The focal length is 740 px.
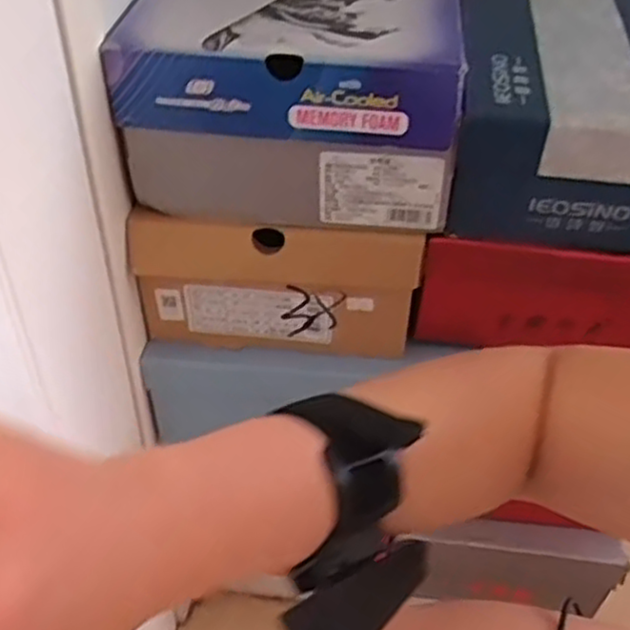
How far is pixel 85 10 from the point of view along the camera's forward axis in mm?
462

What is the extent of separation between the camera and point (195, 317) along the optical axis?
2.013ft

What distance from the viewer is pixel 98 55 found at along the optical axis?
1.593ft

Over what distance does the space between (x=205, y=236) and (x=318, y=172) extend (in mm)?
98

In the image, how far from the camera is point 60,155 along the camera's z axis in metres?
0.459

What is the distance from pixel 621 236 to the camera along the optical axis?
54.2cm

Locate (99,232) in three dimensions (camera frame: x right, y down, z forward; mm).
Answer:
(-148, -55, 520)

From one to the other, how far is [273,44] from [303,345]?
23.1cm

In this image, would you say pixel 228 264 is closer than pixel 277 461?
No

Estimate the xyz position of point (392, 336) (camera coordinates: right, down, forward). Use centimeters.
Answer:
(6.3, 1.9, 60.6)

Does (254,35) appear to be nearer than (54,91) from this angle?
No

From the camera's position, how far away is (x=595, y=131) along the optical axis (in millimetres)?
490

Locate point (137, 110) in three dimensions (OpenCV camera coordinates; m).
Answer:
(-0.116, -0.132, 0.504)

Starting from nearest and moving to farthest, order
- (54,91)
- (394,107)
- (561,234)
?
(54,91) < (394,107) < (561,234)

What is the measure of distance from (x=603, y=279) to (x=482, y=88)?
0.566 ft

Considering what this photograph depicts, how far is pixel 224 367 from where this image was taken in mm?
618

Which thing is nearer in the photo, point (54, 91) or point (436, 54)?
point (54, 91)

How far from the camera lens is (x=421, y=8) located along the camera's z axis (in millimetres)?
550

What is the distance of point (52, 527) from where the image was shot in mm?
185

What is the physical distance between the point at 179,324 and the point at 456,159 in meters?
0.261

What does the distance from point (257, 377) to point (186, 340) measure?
0.071 metres

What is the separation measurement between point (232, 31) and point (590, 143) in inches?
9.65

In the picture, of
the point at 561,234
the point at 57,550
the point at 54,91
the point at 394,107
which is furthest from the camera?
the point at 561,234
